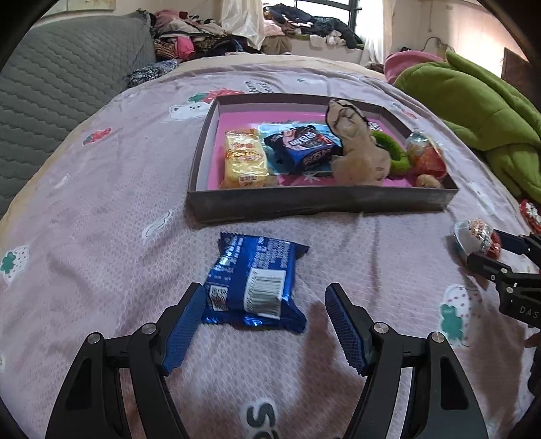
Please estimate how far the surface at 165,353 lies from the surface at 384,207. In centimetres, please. 20.2 cm
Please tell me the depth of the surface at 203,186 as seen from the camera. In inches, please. 7.0 in
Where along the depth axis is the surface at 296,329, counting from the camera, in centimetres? 11.6 cm
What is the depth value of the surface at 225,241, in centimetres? 15.3 cm
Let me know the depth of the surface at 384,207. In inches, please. 7.0 in
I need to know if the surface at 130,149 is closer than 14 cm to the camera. no
